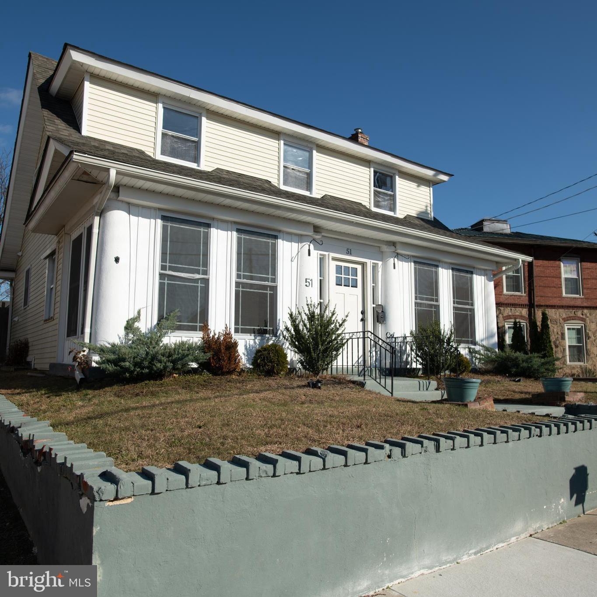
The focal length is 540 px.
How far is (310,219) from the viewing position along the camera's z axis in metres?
10.6

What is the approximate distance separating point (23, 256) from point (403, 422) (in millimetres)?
14007

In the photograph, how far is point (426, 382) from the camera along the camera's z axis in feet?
31.7

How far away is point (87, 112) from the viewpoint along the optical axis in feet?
32.2

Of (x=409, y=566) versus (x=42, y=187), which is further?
(x=42, y=187)

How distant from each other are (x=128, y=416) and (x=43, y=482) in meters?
2.06

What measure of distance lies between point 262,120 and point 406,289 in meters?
4.88

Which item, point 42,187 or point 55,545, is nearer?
point 55,545

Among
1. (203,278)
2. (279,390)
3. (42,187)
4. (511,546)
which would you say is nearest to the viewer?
(511,546)

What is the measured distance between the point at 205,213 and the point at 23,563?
677 cm

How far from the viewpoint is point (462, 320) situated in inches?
534

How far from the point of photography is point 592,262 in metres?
22.6

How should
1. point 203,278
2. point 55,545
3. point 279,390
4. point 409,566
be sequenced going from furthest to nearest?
point 203,278
point 279,390
point 409,566
point 55,545

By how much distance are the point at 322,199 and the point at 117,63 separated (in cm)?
481

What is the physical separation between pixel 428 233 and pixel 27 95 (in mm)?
9666

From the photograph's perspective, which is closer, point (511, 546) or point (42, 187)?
point (511, 546)

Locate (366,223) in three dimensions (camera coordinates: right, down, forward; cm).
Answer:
(138, -153, 1107)

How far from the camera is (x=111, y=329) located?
8.54 m

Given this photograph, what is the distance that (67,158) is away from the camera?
8.23 meters

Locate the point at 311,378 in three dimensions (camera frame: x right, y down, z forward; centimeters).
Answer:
(20, 129, 873)

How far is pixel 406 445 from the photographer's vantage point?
3979 millimetres

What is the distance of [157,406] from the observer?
6406mm

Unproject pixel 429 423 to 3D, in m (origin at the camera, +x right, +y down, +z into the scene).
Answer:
(1.40, 1.34, 5.85)
